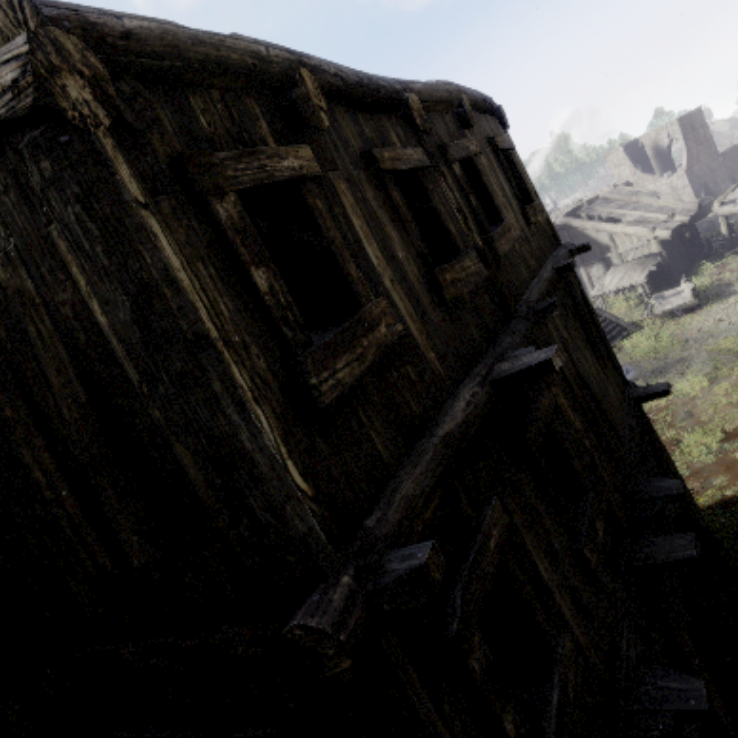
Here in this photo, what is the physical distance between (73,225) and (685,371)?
22.4 m

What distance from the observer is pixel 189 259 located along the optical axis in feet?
9.09

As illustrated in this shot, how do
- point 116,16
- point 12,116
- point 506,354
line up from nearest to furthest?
1. point 12,116
2. point 116,16
3. point 506,354

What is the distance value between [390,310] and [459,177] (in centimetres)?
334

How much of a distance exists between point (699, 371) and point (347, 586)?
69.7ft

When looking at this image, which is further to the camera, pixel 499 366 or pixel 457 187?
pixel 457 187

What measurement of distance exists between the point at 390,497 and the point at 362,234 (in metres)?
2.02

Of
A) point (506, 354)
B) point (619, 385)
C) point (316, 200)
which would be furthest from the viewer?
point (619, 385)

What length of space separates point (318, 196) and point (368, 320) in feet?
2.94

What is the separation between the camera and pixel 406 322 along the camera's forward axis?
4414 mm

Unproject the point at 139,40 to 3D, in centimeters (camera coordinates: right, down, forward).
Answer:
(-113, -162, 293)

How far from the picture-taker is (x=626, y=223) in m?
35.2

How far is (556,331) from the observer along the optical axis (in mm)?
7806

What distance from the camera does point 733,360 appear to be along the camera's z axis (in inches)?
802

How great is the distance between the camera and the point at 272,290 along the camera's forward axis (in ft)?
10.3

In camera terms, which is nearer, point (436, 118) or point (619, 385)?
point (436, 118)

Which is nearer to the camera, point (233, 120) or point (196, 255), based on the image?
point (196, 255)

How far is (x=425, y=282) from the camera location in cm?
501

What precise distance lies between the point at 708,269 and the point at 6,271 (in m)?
35.5

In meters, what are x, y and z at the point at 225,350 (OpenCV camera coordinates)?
(-0.63, -0.08, 2.65)

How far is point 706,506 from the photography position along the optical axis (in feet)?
46.1

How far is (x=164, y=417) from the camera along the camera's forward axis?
8.68ft

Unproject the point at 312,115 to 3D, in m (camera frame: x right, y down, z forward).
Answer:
(-0.39, -1.75, 4.13)
